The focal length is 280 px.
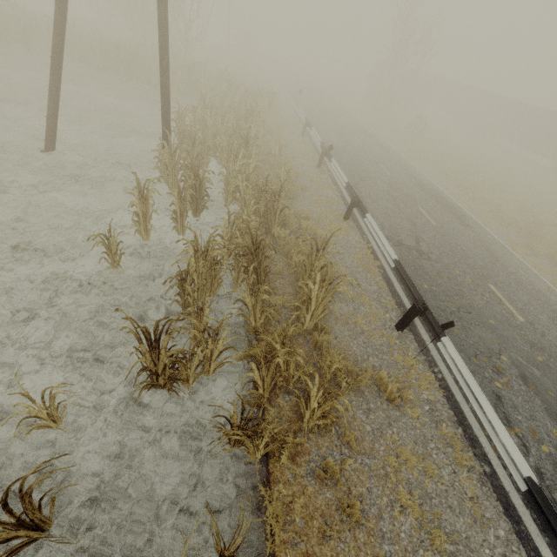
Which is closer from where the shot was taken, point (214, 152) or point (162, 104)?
point (162, 104)

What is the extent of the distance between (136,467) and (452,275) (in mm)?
9521

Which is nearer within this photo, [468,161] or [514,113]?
[468,161]

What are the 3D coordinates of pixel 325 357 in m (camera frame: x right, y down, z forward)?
(0.86, 1.45, 5.14)

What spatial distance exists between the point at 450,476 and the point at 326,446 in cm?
214

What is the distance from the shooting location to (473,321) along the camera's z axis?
7.44 m

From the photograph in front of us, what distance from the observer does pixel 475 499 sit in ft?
14.4

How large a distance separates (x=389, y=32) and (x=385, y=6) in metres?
8.11

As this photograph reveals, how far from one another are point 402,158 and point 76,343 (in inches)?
830

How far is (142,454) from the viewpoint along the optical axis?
160 inches

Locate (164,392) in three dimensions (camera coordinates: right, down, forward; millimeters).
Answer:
(-1937, 1952, 4750)

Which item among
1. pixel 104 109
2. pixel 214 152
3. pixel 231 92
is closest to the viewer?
pixel 214 152

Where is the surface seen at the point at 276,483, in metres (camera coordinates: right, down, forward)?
(-0.03, 2.99, 4.06)

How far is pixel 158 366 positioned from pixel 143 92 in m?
19.1

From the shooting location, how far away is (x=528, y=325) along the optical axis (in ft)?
25.9

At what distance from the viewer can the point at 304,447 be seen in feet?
14.4

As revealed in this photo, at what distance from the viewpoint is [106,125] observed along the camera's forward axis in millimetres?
12211

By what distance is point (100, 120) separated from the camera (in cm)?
1245

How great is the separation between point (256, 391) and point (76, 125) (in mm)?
13317

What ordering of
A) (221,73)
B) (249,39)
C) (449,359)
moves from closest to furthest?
1. (449,359)
2. (221,73)
3. (249,39)

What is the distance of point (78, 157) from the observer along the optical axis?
975 cm

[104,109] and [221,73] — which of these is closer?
[104,109]

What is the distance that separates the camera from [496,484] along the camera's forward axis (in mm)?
4570
